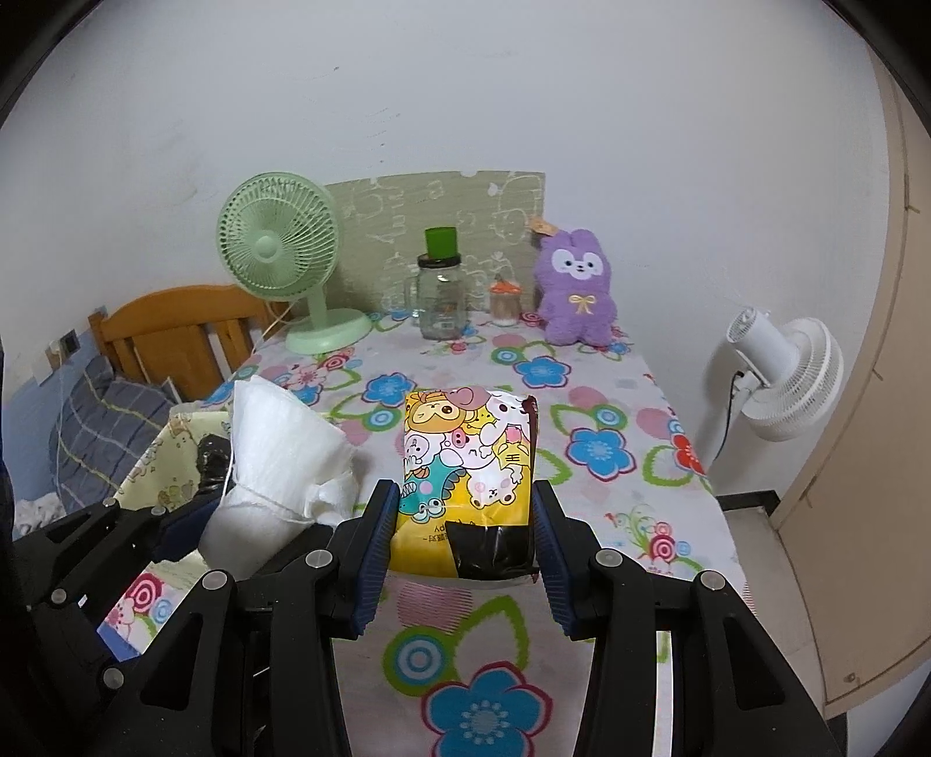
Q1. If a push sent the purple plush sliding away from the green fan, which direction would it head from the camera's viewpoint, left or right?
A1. right

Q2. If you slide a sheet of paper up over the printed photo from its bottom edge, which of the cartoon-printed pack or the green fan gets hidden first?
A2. the cartoon-printed pack

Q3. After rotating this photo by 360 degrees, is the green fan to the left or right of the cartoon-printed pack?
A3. left

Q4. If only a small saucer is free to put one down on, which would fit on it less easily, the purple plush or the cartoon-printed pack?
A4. the purple plush

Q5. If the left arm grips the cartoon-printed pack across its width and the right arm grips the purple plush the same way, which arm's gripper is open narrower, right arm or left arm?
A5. left arm

